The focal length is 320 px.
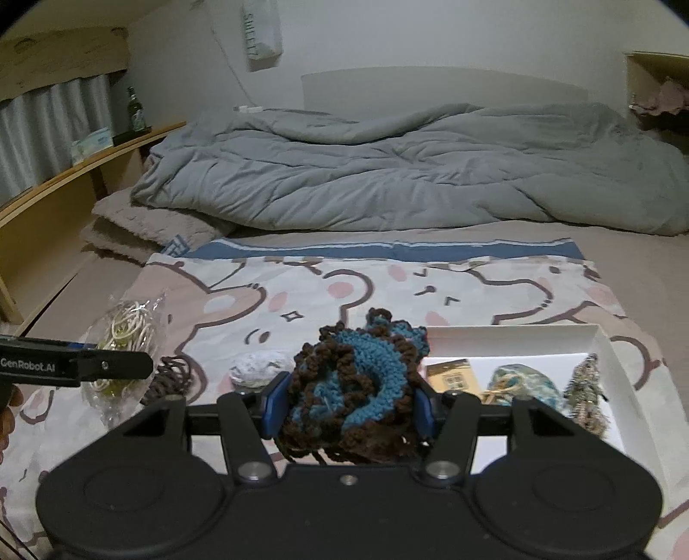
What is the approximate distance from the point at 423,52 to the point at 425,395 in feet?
4.100

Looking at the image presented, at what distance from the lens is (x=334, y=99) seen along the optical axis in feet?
3.423

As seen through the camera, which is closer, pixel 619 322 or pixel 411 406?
pixel 411 406

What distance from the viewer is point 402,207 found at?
0.724 meters

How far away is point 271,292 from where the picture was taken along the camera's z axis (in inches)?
21.41

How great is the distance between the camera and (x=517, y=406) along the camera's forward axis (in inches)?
3.16

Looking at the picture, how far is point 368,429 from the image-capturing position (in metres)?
0.107

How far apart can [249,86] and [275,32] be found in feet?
0.854

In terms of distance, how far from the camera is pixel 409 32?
0.853 m

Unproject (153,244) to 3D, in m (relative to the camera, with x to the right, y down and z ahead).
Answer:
(-0.521, -0.145, 0.714)

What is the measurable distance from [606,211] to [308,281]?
77.2 centimetres

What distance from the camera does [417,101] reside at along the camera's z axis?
39.27 inches

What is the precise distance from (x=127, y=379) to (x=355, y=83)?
121.1cm

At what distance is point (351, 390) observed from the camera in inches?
4.79

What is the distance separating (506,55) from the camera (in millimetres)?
838

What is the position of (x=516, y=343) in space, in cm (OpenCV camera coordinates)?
(20.9, 5.5, 36.9)

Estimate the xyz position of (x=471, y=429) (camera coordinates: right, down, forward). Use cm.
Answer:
(3.0, 3.2, 7.1)

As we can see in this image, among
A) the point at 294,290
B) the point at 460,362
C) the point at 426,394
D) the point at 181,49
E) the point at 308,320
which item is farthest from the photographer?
the point at 181,49

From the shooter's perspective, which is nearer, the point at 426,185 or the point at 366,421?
the point at 366,421

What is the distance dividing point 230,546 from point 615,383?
0.417m

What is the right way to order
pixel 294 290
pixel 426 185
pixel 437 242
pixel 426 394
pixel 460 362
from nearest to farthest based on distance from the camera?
1. pixel 426 394
2. pixel 460 362
3. pixel 294 290
4. pixel 437 242
5. pixel 426 185

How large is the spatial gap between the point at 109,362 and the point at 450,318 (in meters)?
0.425

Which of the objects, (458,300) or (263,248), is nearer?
(458,300)
